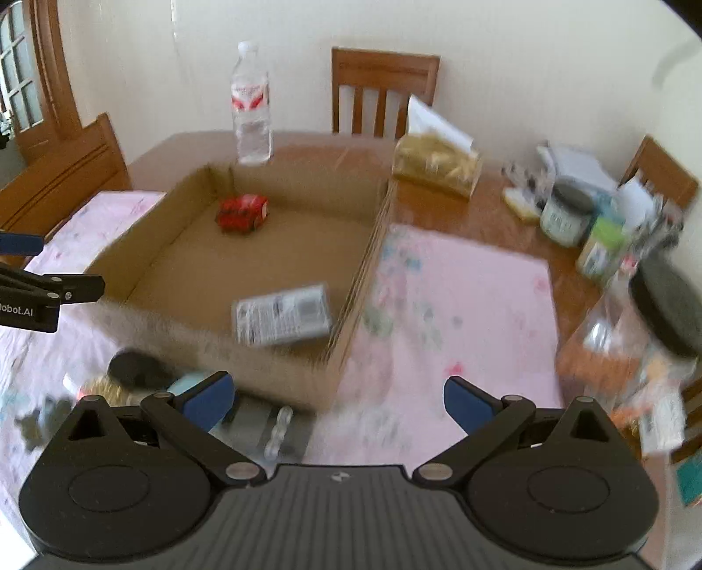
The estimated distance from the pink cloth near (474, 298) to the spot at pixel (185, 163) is 22.1 in.
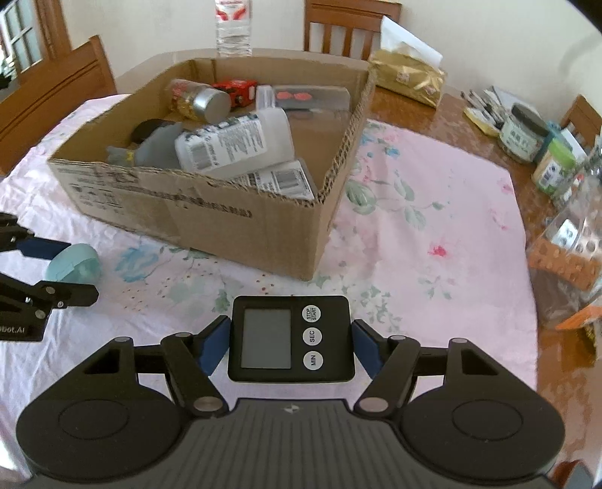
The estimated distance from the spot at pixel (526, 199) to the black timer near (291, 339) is 13.7 in.
